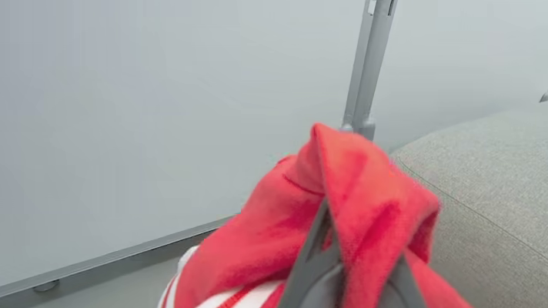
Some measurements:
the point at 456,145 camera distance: 50.7 cm
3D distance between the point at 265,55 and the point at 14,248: 45.2 cm
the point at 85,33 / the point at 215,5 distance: 16.6 cm
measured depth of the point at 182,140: 61.7 cm
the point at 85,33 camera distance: 48.6 cm
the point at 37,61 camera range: 47.6 cm
